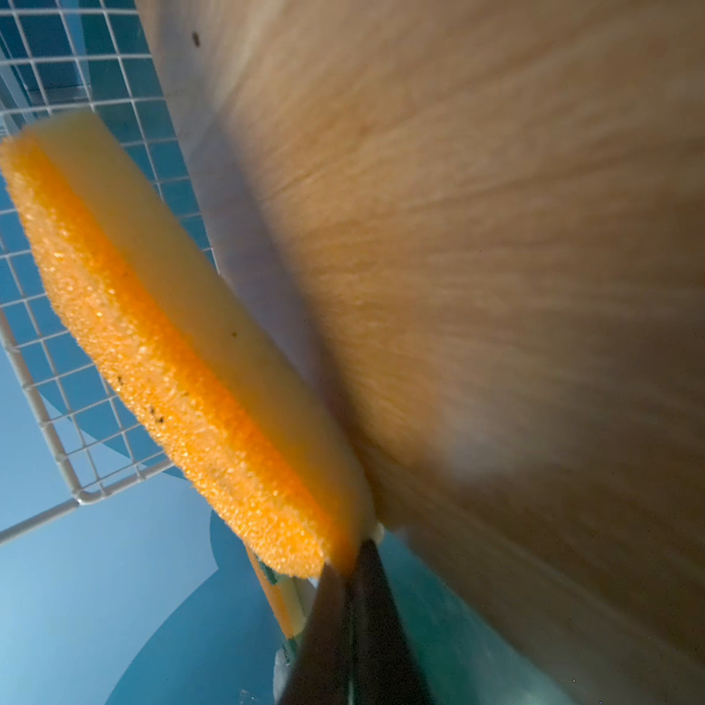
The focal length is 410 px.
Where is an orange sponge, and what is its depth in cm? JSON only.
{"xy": [197, 369], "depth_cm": 8.4}
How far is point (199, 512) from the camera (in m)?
0.654
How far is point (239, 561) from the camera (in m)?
0.695
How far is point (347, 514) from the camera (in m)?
0.088
